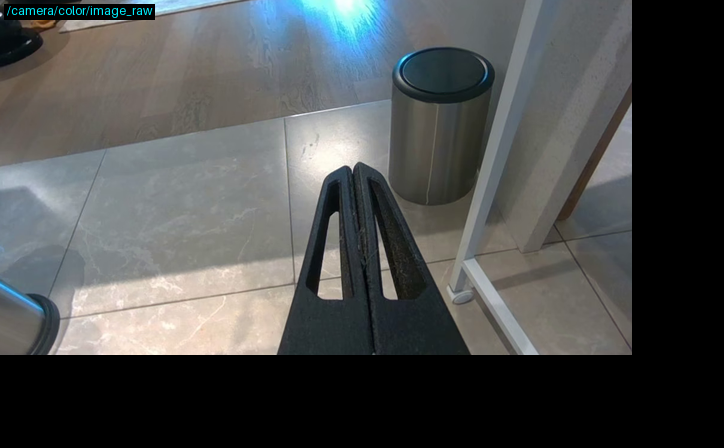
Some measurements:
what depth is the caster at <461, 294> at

72.0 centimetres

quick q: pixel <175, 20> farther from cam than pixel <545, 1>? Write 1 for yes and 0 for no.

1

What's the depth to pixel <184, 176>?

110.7 centimetres

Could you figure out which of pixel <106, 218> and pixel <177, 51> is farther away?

pixel <177, 51>

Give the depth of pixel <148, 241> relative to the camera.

96.3 centimetres

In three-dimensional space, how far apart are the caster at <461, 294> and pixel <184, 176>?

79.6 centimetres

